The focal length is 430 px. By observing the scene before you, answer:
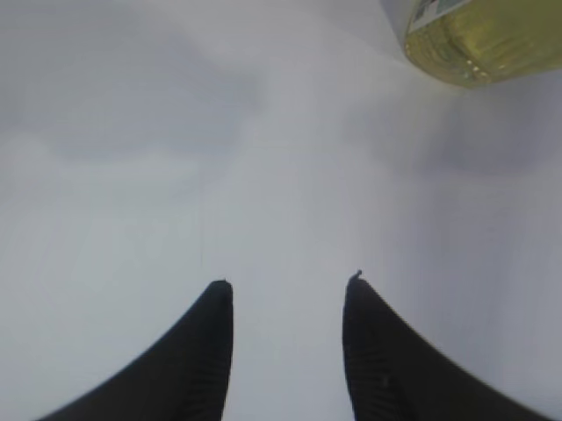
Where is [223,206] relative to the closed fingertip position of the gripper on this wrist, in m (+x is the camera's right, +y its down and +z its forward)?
(-0.038, -0.026, 0.143)

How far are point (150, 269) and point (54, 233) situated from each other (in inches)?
2.34

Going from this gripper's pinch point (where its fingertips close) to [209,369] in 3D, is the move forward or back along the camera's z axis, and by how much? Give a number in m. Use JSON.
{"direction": "back", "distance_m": 0.031}

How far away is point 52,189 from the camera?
0.832ft

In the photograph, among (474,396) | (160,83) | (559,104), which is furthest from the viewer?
(559,104)

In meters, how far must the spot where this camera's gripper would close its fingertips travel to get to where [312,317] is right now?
0.165

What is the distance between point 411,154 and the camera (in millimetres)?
271

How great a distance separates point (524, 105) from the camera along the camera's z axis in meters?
0.273

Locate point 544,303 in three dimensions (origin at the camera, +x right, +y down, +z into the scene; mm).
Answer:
(177, 71, 292)

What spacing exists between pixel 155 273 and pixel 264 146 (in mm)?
103

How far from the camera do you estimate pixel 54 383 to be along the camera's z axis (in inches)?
10.59

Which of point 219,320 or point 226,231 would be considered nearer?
point 219,320

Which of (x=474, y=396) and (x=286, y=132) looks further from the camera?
(x=286, y=132)

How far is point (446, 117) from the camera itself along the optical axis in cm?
26.9

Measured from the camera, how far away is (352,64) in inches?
10.23

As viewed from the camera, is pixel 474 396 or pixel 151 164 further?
pixel 151 164

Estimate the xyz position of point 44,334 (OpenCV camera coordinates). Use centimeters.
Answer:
(-14.4, 8.4, 26.4)

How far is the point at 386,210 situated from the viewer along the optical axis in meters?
0.274

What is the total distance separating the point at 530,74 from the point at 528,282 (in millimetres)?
144

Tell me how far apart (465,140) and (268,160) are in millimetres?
125

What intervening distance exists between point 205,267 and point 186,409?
0.662ft

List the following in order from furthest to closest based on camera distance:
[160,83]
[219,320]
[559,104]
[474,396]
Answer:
[559,104], [160,83], [219,320], [474,396]

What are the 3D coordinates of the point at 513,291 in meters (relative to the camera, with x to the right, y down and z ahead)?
(0.154, 0.063, 0.289)

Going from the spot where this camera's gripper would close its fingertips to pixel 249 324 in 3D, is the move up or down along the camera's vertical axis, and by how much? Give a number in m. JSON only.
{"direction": "down", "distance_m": 0.050}

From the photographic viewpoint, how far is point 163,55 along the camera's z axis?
0.249 metres

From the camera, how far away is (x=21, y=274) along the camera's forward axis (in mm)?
258

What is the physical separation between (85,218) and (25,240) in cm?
3.7
